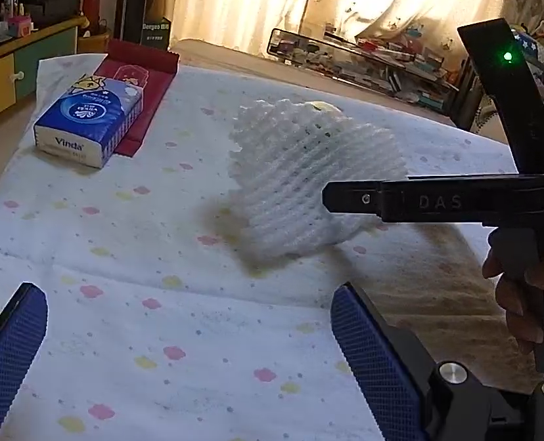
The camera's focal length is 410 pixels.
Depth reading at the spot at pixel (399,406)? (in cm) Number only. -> 7.9
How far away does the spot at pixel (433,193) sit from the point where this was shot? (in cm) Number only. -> 17.5
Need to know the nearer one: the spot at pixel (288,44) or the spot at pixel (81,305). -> spot at pixel (81,305)
